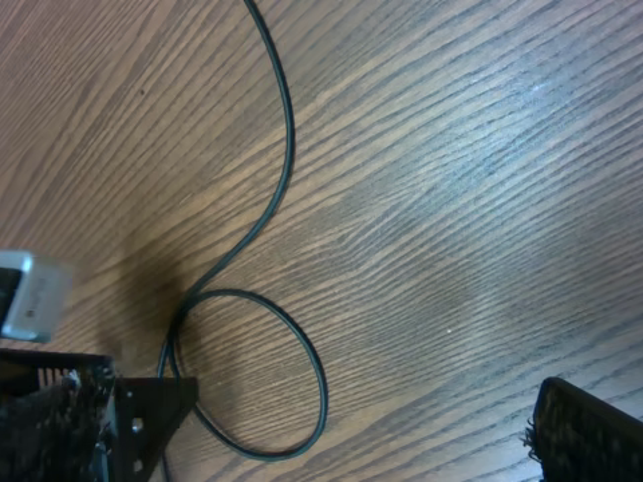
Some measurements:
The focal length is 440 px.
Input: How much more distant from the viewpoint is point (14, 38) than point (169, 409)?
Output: roughly 0.100 m
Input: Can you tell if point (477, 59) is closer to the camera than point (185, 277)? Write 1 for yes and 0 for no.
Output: 1
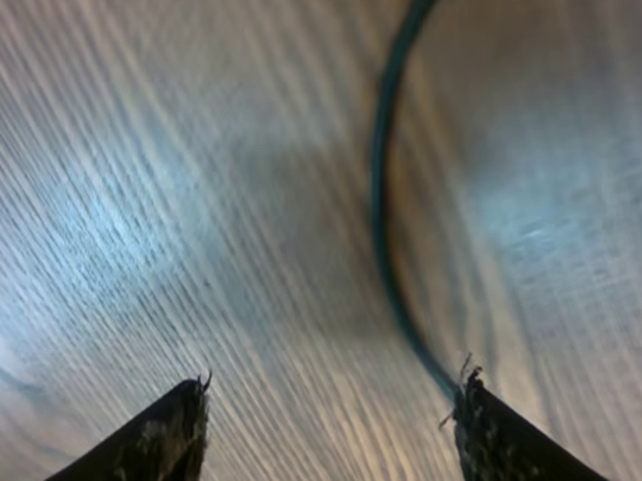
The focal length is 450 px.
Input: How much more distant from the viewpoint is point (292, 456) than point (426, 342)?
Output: roughly 0.023 m
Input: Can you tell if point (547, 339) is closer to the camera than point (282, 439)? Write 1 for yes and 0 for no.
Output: 1
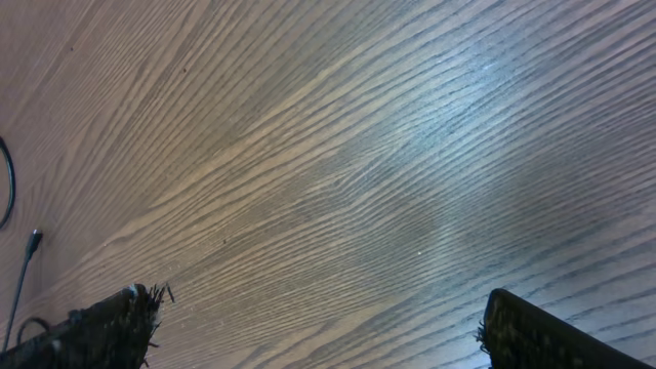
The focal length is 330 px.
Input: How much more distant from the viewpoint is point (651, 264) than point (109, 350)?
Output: roughly 0.091 m
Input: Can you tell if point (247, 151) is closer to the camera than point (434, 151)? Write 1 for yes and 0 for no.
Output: 0
